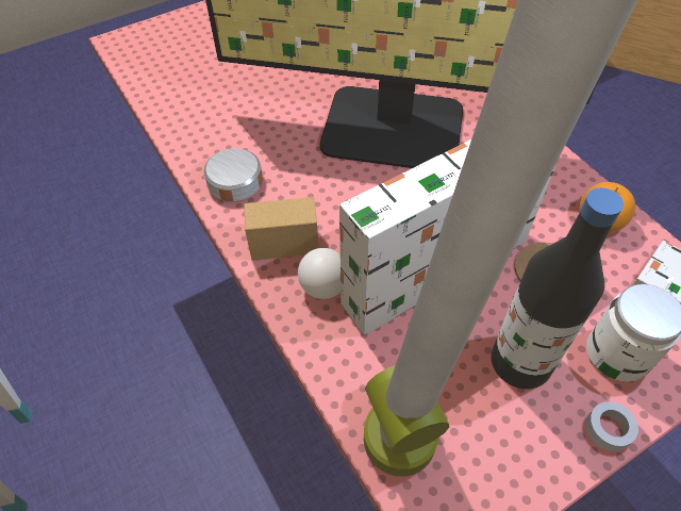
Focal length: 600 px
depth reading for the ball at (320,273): 29.9 inches
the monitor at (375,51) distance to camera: 34.7 inches
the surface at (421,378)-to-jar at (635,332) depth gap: 5.7 inches
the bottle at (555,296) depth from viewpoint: 22.7 inches
